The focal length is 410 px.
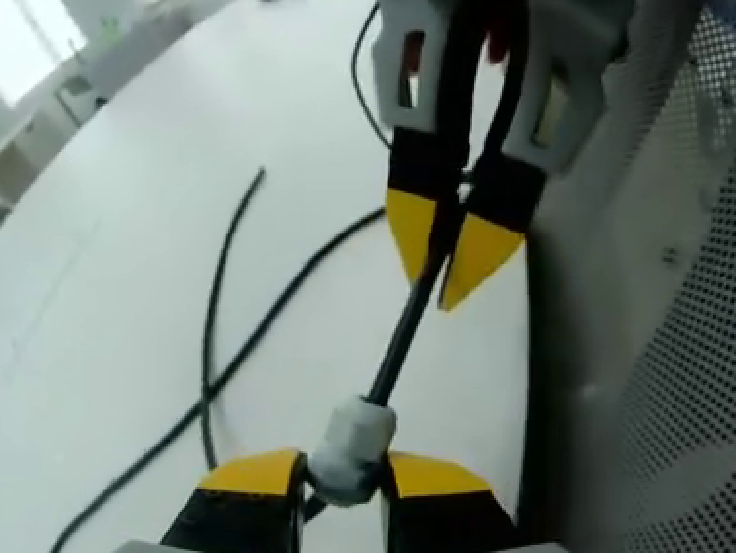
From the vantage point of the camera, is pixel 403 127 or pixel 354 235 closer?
pixel 403 127

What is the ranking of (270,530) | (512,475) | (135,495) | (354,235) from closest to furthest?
(270,530) < (512,475) < (135,495) < (354,235)

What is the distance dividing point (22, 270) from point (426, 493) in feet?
2.477

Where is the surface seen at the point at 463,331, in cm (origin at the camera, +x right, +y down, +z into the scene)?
(6.0, 3.4, 25.3)

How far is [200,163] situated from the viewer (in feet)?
1.670

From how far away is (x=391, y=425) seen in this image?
0.377ft

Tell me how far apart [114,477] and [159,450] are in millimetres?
52

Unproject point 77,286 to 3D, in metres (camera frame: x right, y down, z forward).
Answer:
(-0.365, 0.014, 0.427)

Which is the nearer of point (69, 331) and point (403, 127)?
point (403, 127)

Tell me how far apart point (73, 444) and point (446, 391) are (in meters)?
0.321

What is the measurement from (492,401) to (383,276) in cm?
12.2

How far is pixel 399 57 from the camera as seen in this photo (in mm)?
128

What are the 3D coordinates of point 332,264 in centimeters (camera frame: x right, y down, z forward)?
(-2.7, -0.9, 32.0)

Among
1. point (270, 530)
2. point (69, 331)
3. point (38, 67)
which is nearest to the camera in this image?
point (270, 530)

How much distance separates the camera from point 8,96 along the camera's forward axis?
256.6cm

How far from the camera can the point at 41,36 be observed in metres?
2.134

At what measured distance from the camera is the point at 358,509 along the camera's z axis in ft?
0.662

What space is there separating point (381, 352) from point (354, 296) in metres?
0.052

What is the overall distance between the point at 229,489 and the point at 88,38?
346.5cm

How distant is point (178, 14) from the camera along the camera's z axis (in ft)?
6.844

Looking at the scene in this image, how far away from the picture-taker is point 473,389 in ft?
0.746

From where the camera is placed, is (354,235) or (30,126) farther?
(30,126)

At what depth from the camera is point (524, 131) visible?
0.114 metres
